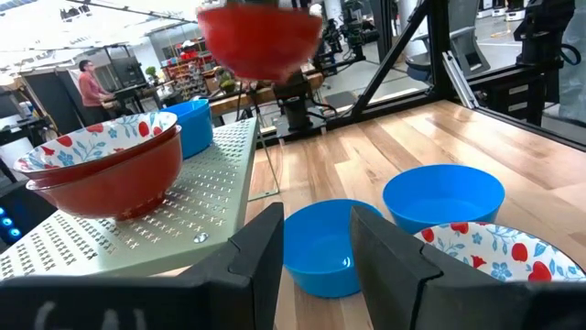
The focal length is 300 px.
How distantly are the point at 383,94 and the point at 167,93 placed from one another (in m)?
2.84

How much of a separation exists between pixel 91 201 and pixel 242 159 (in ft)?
0.48

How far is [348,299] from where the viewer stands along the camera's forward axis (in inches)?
11.39

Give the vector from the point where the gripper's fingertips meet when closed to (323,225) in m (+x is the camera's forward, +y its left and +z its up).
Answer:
(0.265, -0.026, -0.053)

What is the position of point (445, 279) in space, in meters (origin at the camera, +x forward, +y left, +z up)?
(0.058, -0.030, -0.022)

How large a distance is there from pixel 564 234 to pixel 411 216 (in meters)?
0.14

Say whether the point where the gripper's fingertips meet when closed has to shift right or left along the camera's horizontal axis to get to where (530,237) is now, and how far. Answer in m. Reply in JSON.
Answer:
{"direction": "right", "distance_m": 0.169}

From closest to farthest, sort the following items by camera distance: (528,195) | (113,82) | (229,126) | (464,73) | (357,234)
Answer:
(357,234)
(528,195)
(229,126)
(464,73)
(113,82)

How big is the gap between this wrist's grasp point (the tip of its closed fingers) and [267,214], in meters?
0.03

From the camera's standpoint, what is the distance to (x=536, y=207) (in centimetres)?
32.9

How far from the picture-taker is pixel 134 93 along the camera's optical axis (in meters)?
3.00

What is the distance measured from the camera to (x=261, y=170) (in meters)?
0.65

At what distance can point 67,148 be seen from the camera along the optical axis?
269mm

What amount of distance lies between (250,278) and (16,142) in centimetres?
397.8

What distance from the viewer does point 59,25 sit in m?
3.15

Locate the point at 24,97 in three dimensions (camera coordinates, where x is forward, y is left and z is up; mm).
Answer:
(3001, 2770, 717)

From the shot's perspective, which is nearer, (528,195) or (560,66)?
(528,195)

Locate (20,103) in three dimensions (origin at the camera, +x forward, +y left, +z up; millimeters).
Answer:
(3015, 2819, 664)

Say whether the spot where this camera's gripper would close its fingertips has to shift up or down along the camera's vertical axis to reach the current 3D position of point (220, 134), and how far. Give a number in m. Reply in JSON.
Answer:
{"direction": "up", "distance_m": 0.071}

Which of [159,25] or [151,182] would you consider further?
[159,25]

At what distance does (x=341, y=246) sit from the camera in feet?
1.17

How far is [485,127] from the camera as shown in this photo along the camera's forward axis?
1.789 ft

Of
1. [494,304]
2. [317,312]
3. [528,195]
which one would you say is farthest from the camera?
[528,195]

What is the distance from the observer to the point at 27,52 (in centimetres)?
314.8

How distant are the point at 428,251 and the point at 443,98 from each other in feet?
2.55

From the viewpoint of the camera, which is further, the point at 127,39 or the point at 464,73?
the point at 127,39

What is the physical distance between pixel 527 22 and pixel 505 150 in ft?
1.57
